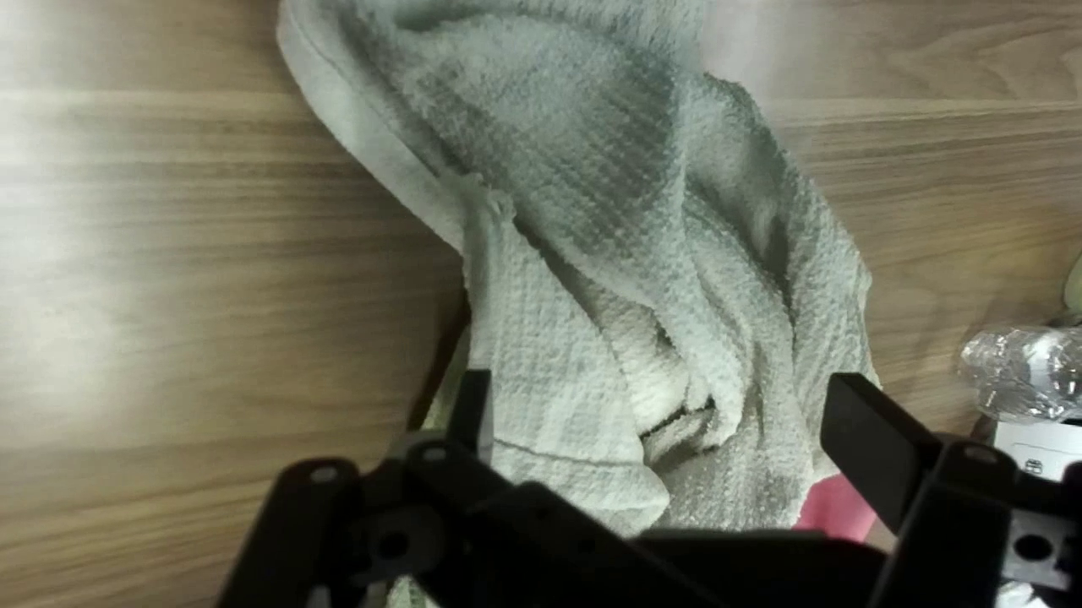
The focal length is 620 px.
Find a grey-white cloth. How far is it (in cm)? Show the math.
Location: (582, 170)
Edges: (469, 297), (778, 143)
Apparent span = √((778 − 469)² + (297 − 143)²) = 345 px
True span ≈ 11.3 cm
Distance from the camera = focal length × true span / apparent span = 620 × 11.3 / 345 = 20.3 cm
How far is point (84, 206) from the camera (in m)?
0.172
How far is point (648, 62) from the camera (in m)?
0.189
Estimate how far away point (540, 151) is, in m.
0.193
